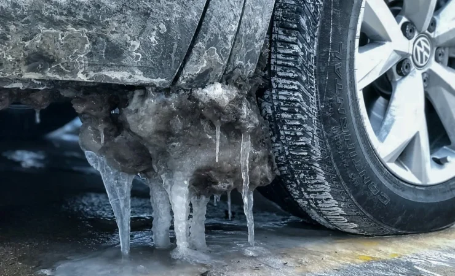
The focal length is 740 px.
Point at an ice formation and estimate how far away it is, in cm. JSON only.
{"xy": [180, 151], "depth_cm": 113.6}
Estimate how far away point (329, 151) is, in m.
1.19
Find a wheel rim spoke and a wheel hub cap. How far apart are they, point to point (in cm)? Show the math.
Wheel rim spoke: at (401, 117), depth ≈ 135.0 cm
Wheel hub cap: at (422, 51), depth ≈ 138.4 cm
Difference across the image ≈ 13.4 cm
Depth difference = 138.4 - 135.0 = 3.4 cm
Distance = √(difference across the image² + depth difference²) = √(13.4² + 3.4²) = 13.8 cm
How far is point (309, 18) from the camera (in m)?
1.15
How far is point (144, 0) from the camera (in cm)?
100.4
